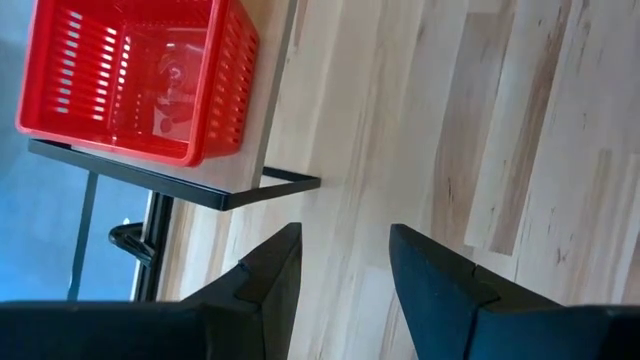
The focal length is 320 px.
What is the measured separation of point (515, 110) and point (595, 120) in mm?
66

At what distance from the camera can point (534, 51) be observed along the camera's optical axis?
1.011ft

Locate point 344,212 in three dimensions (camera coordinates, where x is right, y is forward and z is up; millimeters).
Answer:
(25, 365, -33)

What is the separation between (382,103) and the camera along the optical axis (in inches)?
13.94

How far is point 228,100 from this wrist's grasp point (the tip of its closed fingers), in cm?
13.9

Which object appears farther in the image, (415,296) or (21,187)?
(21,187)

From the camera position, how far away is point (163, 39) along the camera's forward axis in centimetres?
26.1

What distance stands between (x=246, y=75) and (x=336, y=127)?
0.533ft

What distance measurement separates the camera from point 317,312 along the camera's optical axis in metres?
0.372

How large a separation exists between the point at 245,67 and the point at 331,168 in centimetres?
17.5

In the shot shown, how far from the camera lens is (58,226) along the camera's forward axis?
172.0cm

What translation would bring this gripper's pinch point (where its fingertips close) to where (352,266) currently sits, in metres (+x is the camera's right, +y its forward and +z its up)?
(0.023, 0.251, -0.074)

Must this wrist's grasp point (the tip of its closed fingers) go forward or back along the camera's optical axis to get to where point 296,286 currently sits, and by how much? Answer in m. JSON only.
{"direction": "back", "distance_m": 0.018}

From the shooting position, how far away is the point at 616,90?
0.287 m

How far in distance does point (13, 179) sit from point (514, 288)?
2.539 m

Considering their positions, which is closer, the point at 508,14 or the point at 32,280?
the point at 508,14

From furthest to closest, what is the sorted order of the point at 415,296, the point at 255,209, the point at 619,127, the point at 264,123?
the point at 255,209 → the point at 619,127 → the point at 264,123 → the point at 415,296

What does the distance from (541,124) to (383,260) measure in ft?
0.669

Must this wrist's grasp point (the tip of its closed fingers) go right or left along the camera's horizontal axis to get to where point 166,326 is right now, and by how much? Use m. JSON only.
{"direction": "left", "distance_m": 0.027}

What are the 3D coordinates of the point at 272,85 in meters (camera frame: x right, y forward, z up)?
(-0.036, 0.233, 0.070)

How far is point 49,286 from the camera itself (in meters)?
1.726

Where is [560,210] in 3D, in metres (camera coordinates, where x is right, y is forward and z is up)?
(0.222, 0.298, -0.025)

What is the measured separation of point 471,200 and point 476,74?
0.417ft

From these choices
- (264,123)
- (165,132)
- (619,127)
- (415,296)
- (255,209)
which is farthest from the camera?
(255,209)

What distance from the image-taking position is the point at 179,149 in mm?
215

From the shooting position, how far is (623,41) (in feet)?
0.939

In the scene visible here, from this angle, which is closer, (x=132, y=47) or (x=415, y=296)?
(x=415, y=296)
